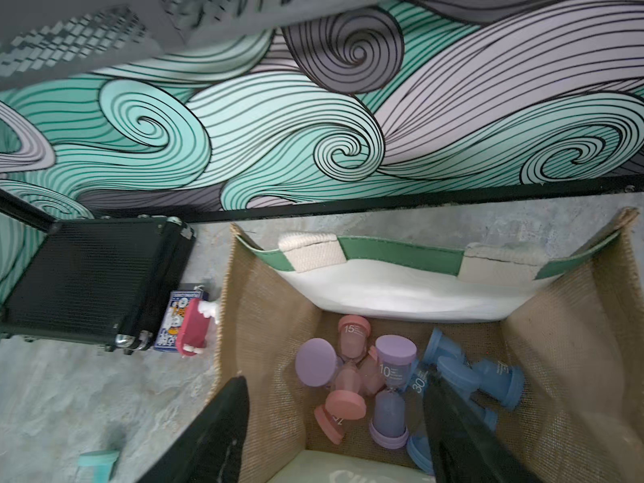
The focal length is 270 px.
**Question:** In this picture, how far from the camera is the point at [11, 398]?
**Answer:** 45.2 centimetres

**Question:** distance camera the point at [370, 383]
**Answer:** 32.1 centimetres

**Question:** How much distance separates the camera from the point at [152, 394]?
**Answer:** 40.6 centimetres

